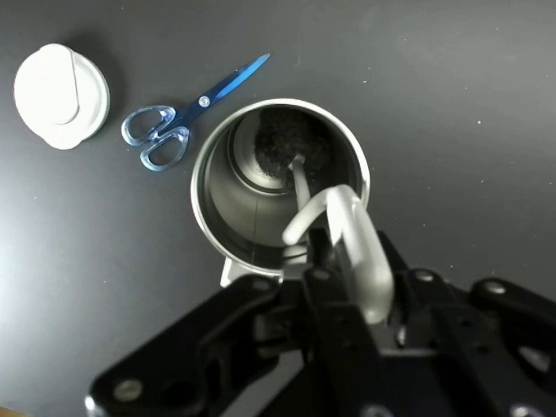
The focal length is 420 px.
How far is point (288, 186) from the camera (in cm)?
41.6
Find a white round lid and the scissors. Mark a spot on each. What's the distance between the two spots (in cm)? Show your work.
White round lid: pixel (59, 88), depth ≈ 39.9 cm
Scissors: pixel (170, 129), depth ≈ 41.9 cm
Offset in the image plane ≈ 10.5 cm
Depth offset = 41.9 − 39.9 = 2.0 cm
Total distance = √(offset in the image plane² + depth offset²) = √(10.5² + 2.0²) = 10.7 cm
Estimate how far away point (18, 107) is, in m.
0.406
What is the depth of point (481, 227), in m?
0.450
